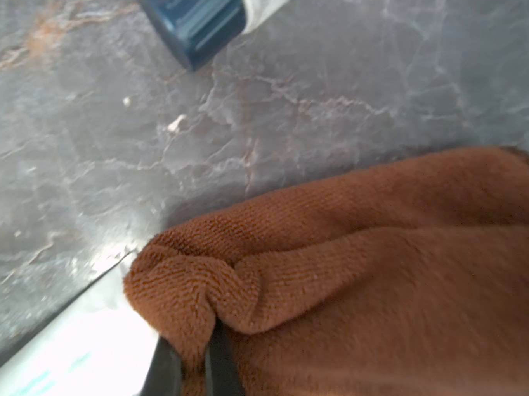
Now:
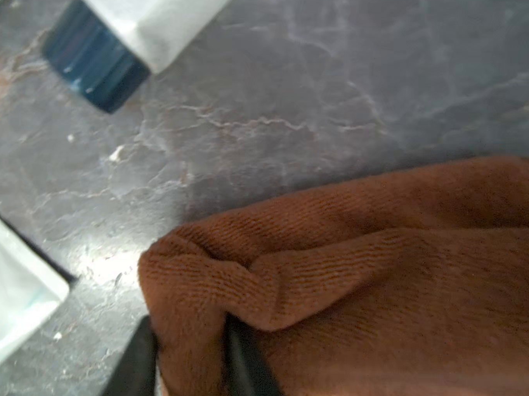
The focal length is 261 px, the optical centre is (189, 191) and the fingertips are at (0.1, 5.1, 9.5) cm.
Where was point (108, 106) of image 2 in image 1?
[196, 60]
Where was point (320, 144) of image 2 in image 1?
[399, 132]
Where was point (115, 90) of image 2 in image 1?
[211, 40]
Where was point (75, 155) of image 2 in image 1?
[129, 121]
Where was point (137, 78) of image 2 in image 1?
[233, 32]
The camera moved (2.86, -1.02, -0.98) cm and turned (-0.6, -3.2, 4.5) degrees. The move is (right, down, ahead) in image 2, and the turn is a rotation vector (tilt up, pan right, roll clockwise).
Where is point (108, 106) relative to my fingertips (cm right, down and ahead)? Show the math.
Same point in image 1: (196, 60)
Lens distortion: small
With the camera's turn undone = (196, 60) rotated by (0.6, 3.2, -4.5) degrees = (200, 56)
Shift in x = 200 − 108 = 92 px
Pixels from centre = 200 − 189 = 11 px
Depth = (focal length × move right − pixels from centre × move ahead) / shift = (261 × 2.86 − 11 × (-0.98)) / 92 = (746.46 − (-10.78)) / 92 = 757.24 / 92 = 8.2 cm
Right of the camera ≈ -2.5 cm
Down from the camera ≈ -2.5 cm
From the fingertips = (right, down, depth) − fingertips = (-2.5, -2.5, 8.2) − (0.1, 5.1, 9.5) = (-2.6, -7.6, -1.3) cm
Between the fingers? no
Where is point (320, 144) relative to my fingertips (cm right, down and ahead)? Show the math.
Same point in image 1: (399, 132)
Lens distortion: small
With the camera's turn undone = (399, 132) rotated by (0.6, 3.2, -4.5) degrees = (419, 108)
Shift in x = 419 − 320 = 99 px
Pixels from centre = 419 − 189 = 230 px
Depth = (focal length × move right − pixels from centre × move ahead) / shift = (261 × 2.86 − 230 × (-0.98)) / 99 = (746.46 − (-225.4)) / 99 = 971.86 / 99 = 9.8 cm
Right of the camera ≈ 4.9 cm
Down from the camera ≈ -1.6 cm
From the fingertips = (right, down, depth) − fingertips = (4.9, -1.6, 9.8) − (0.1, 5.1, 9.5) = (4.8, -6.7, 0.3) cm
Between the fingers? no
